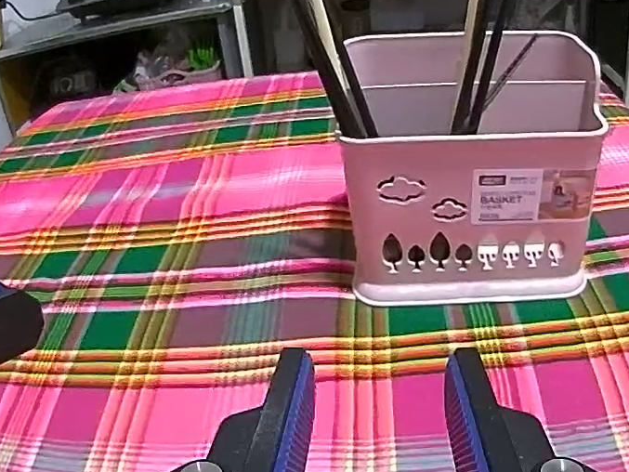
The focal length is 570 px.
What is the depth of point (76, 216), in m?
0.47
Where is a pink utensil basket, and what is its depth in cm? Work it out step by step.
Location: (483, 215)
Edges: (344, 171), (598, 164)
Span in pixels = sqrt((598 - 344)**2 + (171 - 164)**2) = 254 px
True span ~ 13.9 cm
Depth = focal length * true span / span in pixels = 570 * 13.9 / 254 = 31.2 cm
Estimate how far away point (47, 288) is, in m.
0.39
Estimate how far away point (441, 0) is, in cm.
162.6
